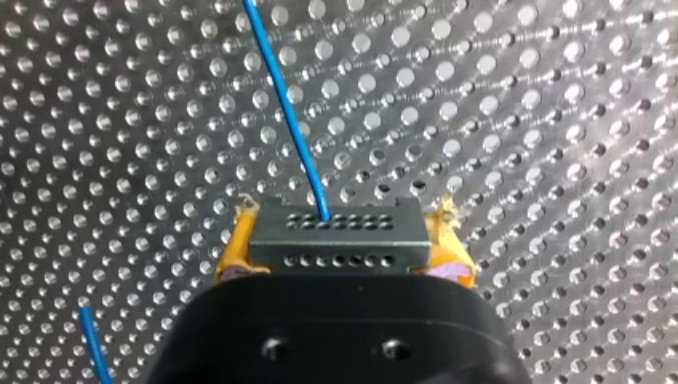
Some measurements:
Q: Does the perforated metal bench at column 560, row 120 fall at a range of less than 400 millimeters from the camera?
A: Yes.
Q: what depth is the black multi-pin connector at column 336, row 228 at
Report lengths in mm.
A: 119 millimeters.
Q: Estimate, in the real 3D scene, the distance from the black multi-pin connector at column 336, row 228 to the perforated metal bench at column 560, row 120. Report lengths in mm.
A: 171 millimeters.
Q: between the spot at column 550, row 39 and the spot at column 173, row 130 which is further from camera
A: The spot at column 173, row 130.
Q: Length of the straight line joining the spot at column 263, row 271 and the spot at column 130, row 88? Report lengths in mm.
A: 208 millimeters.
